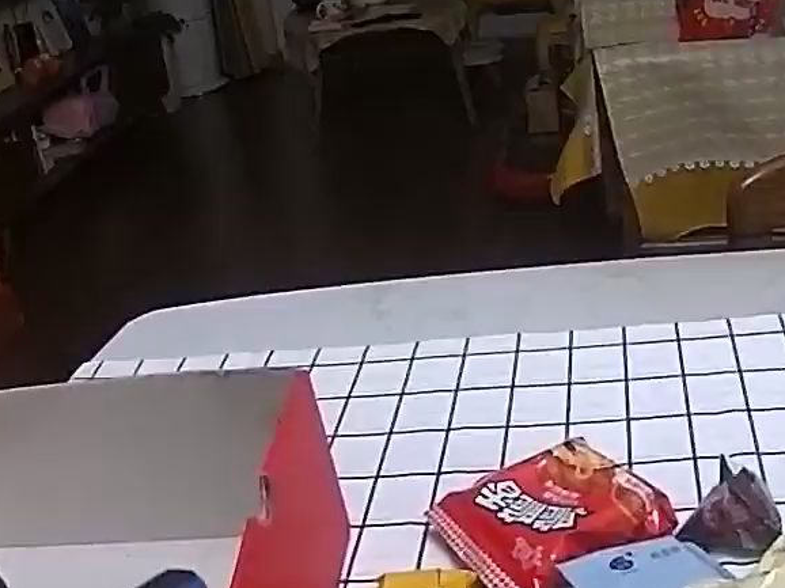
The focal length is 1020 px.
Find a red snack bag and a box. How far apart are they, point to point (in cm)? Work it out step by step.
Red snack bag: pixel (561, 503), depth ≈ 52.8 cm
Box: pixel (86, 490), depth ≈ 55.7 cm
Offset across the image ≈ 28.0 cm
Depth offset = 55.7 − 52.8 = 2.9 cm
Straight-line distance = √(offset across the image² + depth offset²) = √(28.0² + 2.9²) = 28.1 cm
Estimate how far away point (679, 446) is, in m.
0.61
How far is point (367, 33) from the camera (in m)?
3.48
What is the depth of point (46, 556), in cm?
56.6
